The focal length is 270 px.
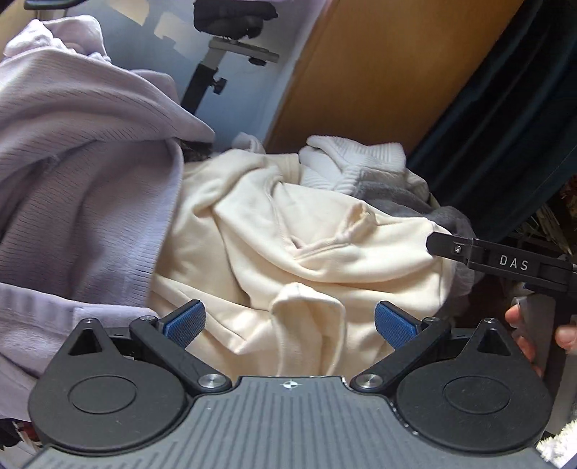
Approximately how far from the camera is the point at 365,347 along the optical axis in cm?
17.9

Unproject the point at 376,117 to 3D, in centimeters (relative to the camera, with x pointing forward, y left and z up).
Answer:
(47.8, -17.2, 23.7)

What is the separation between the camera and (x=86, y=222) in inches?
6.05

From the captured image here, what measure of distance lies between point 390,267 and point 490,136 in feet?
1.558

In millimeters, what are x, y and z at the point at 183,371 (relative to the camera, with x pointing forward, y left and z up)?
(63, 29, -36)

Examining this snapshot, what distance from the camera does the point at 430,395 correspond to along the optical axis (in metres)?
0.049

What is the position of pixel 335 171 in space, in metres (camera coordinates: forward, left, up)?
(0.310, -0.054, 0.078)

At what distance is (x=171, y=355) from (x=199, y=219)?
0.167m

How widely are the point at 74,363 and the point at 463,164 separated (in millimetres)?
675

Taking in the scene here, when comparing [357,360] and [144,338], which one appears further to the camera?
[357,360]

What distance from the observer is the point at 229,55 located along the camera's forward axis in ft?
2.194

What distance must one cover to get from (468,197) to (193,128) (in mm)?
542

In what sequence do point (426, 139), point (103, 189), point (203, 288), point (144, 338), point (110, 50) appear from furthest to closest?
point (110, 50), point (426, 139), point (203, 288), point (103, 189), point (144, 338)

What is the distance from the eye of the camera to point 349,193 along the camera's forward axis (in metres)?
0.270

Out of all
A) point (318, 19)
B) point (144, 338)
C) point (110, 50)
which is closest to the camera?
point (144, 338)

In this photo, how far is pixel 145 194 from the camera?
0.192m

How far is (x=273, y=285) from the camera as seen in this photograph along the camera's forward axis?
20.3 cm

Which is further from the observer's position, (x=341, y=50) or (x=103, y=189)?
(x=341, y=50)

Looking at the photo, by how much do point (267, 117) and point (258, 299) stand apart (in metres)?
0.719

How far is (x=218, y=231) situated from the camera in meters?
0.232

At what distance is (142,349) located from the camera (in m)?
0.078

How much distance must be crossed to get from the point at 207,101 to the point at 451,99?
761mm

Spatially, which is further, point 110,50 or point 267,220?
point 110,50
